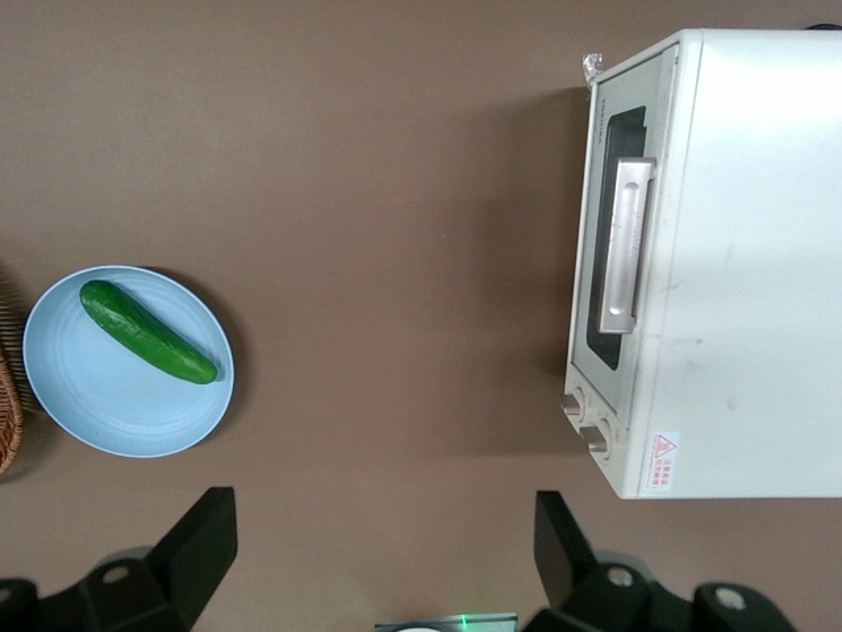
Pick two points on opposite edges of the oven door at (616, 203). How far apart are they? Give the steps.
Real size ≈ 28.9 cm
Endpoints: (593, 386), (635, 65)
Size in pixels = √((635 − 593)² + (386 − 65)²) = 324 px
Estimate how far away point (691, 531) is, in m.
0.683
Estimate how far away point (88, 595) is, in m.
0.089
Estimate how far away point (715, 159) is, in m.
0.348
